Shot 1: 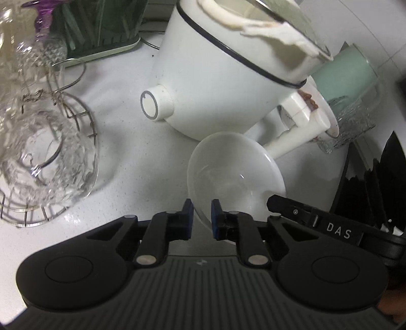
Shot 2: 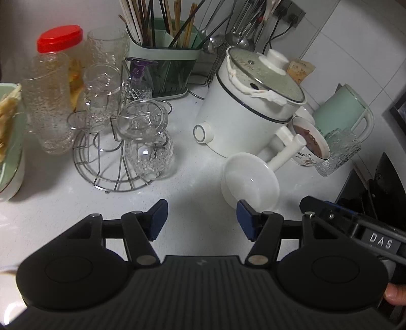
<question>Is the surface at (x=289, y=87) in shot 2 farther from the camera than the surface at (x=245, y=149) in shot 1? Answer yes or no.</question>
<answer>Yes</answer>
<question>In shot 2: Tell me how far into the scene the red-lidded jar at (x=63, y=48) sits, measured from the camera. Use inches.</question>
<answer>8</answer>
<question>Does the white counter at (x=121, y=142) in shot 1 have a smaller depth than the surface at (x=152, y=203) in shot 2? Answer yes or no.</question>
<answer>Yes</answer>
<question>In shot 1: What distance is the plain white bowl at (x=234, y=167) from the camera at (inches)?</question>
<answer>8</answer>
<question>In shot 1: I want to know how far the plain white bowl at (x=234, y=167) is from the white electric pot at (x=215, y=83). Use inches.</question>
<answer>4</answer>
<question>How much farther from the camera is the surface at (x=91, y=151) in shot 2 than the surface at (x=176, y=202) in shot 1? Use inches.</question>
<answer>3</answer>
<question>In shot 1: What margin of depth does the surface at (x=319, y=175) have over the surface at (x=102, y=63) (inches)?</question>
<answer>5</answer>
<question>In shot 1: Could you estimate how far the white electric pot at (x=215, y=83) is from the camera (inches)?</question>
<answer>6</answer>
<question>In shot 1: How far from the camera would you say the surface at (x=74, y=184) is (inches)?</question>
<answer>4</answer>
